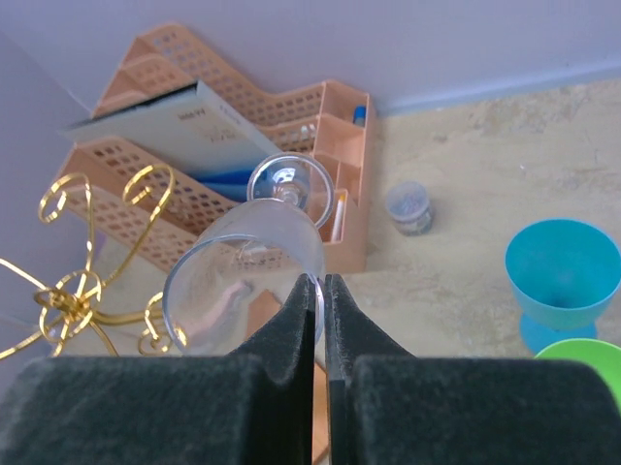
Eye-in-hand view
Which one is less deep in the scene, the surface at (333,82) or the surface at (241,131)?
Weighing the surface at (333,82) against the surface at (241,131) for camera distance, the nearer is the surface at (241,131).
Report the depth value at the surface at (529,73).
From where the picture was taken, the surface at (529,73) is about 63.8cm away.
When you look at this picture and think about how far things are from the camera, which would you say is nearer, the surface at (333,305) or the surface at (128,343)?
Comparing how far the surface at (333,305) and the surface at (128,343) are from the camera, the nearer is the surface at (333,305).
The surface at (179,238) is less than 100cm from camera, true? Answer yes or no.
Yes
